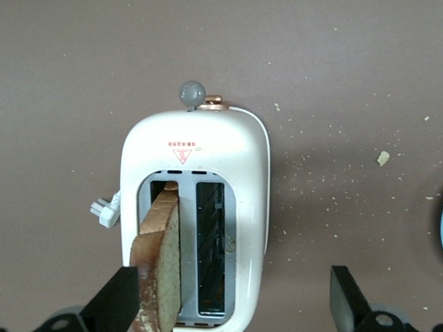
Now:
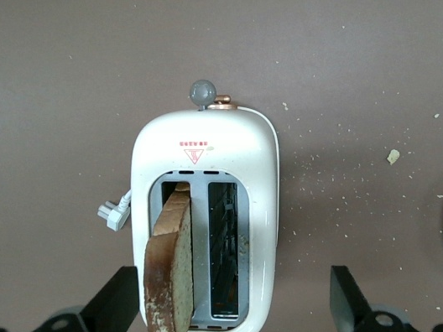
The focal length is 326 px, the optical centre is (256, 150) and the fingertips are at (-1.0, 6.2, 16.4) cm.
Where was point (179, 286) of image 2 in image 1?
[165, 284]
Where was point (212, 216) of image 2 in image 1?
[201, 215]
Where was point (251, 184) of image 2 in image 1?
[238, 185]
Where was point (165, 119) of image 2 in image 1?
[155, 119]
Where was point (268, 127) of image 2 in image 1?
[258, 127]
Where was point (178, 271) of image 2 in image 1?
[163, 269]
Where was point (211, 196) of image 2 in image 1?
[200, 195]
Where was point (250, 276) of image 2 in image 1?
[236, 274]
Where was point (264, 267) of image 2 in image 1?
[250, 266]
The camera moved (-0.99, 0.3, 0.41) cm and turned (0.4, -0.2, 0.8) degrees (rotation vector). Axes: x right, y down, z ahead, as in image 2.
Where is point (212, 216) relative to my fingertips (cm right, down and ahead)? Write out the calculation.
Match in image 1: (201, 215)
Lens distortion: small
Without the rotation = (201, 215) rotated by (-0.4, 0.2, -0.8) degrees = (203, 218)
Parallax in x = 203 − 212 = -9 px, too small to triangulate
Depth ≈ 30.3 cm
Right of the camera = (x − centre x) × depth / focal length = (212 − 256) × 30.3 / 326 = -4.1 cm
Down from the camera = (y − centre y) × depth / focal length = (216 − 150) × 30.3 / 326 = 6.1 cm
Offset = (right, down, depth) − fingertips = (-4.1, 6.1, 30.3) − (-1.0, 6.2, 16.4) = (-3.1, -0.1, 13.9) cm
Is that point where the fingertips would close? no
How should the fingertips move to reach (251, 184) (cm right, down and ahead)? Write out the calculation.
Match in image 1: (238, 185)
Lens distortion: small
Without the rotation = (238, 185) rotated by (-0.4, 0.2, -0.8) degrees = (240, 188)
Parallax in x = 240 − 251 = -11 px
Pixels from centre = 240 − 256 = -16 px
Depth = (focal length × move right − pixels from centre × move ahead) / parallax = (326 × (-0.99) − (-16) × 0.41) / (-11) = (-322.74 − (-6.56)) / (-11) = -316.18 / (-11) = 28.7 cm
Right of the camera = (x − centre x) × depth / focal length = (251 − 256) × 28.7 / 326 = -0.4 cm
Down from the camera = (y − centre y) × depth / focal length = (184 − 150) × 28.7 / 326 = 3.0 cm
Offset = (right, down, depth) − fingertips = (-0.4, 3.0, 28.7) − (-1.0, 6.2, 16.4) = (0.6, -3.2, 12.3) cm
Is that point where the fingertips would close? no
